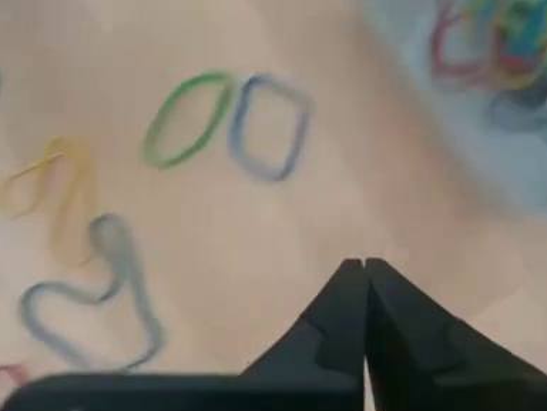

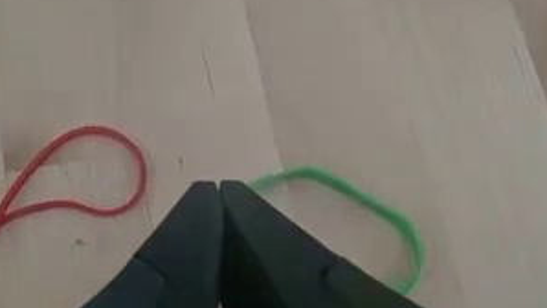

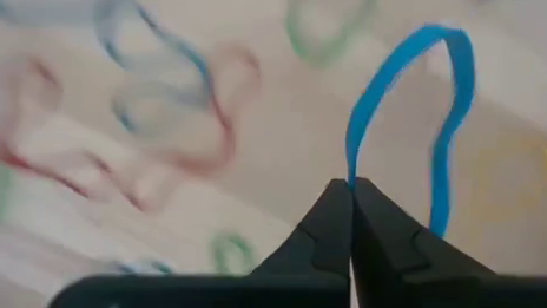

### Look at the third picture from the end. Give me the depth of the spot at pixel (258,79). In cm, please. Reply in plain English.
Somewhere near 30.5 cm.

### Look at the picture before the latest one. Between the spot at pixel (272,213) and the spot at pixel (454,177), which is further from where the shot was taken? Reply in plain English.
Looks like the spot at pixel (454,177).

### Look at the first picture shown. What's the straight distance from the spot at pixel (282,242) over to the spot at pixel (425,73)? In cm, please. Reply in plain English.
I'd say 13.8 cm.

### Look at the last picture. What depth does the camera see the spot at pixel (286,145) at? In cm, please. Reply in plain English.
Depth: 26.5 cm.

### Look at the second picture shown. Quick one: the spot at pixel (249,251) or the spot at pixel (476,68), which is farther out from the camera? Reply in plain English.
It's the spot at pixel (476,68).

